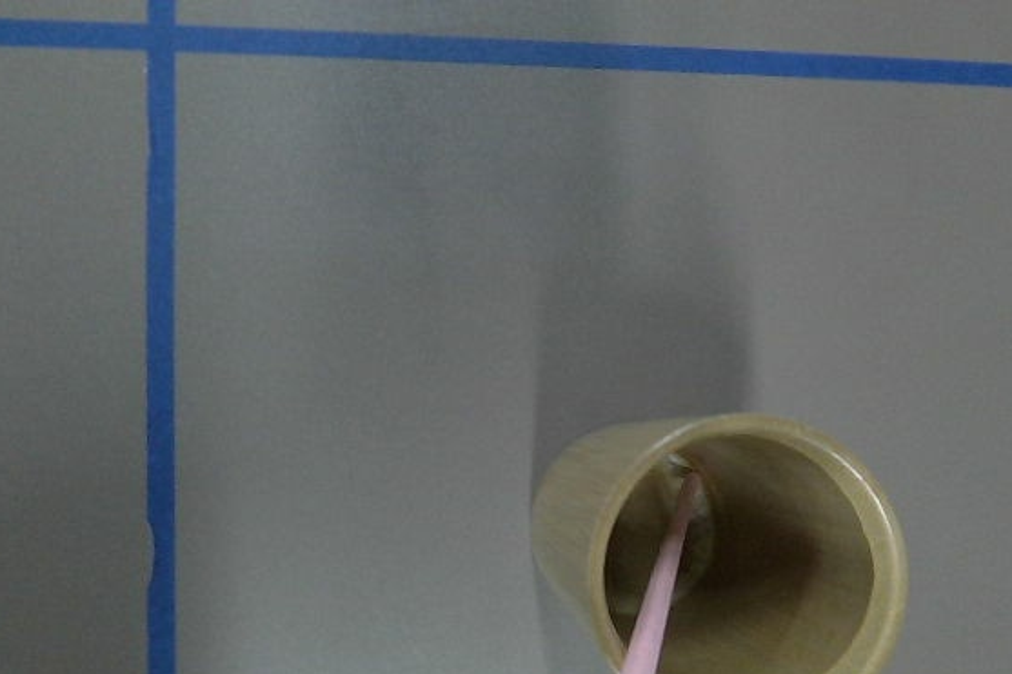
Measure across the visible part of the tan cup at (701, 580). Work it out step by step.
Physical size ~ 7.7 cm
Edge pixels: (605, 653), (860, 463)
Size in pixels = sqrt((860 - 605)**2 + (653 - 463)**2) = 318 px
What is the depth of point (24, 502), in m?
0.304
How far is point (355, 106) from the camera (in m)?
0.319
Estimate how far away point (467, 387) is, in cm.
32.4
